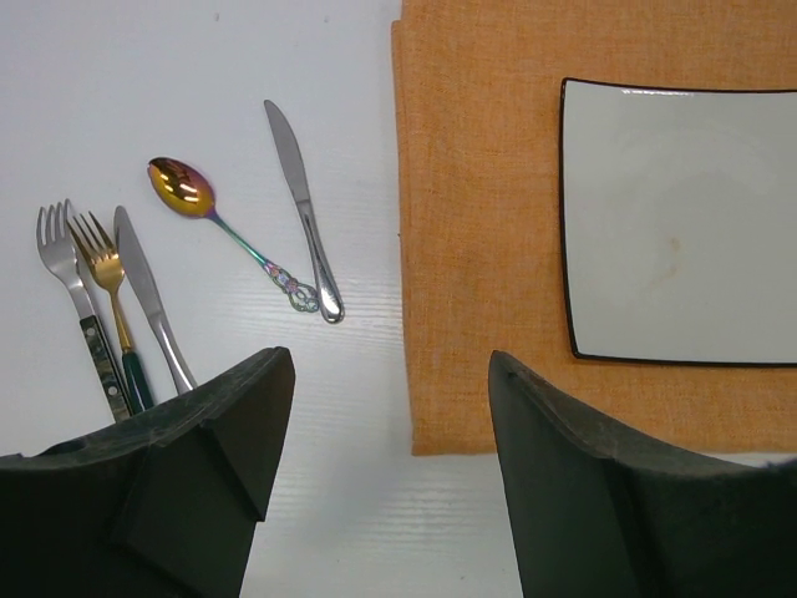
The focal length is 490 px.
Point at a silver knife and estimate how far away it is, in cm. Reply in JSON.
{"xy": [301, 206], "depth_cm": 37.8}
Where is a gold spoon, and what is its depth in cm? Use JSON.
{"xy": [187, 189], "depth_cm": 36.1}
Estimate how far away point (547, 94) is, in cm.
38.7
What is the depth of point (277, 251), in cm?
37.4
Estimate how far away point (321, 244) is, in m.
0.37
